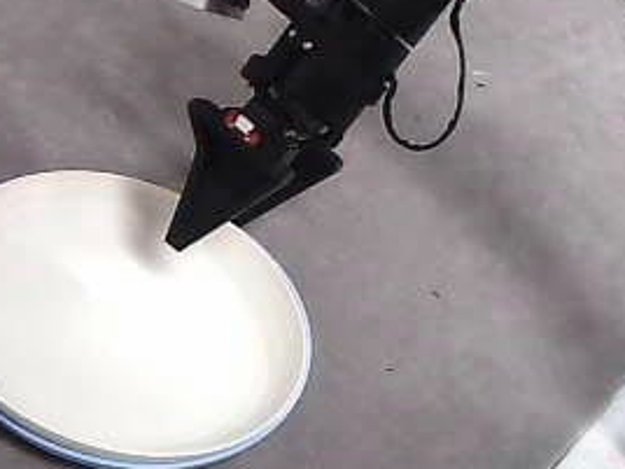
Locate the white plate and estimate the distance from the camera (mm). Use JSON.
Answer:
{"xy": [108, 325], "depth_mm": 581}

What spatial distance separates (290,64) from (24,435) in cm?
23.0

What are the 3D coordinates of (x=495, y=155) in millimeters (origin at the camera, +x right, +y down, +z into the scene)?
(141, -61, 824)

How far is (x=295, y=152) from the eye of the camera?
22.62 inches

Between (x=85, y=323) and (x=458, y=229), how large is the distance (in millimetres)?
289

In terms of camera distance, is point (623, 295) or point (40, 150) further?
point (623, 295)

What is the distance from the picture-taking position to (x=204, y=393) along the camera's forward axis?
22.29 inches

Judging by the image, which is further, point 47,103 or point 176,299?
point 47,103

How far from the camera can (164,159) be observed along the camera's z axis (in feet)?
2.325

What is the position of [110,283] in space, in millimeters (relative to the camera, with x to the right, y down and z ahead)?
(-115, 28, 603)

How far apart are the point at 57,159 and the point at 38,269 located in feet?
0.356

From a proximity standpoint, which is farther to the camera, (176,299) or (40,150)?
(40,150)

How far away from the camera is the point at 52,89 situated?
0.723m

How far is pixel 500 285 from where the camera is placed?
718 millimetres

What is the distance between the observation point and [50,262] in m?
0.598

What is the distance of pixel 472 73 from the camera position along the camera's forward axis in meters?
0.895

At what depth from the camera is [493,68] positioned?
0.912 metres

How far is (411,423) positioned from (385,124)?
0.275 m
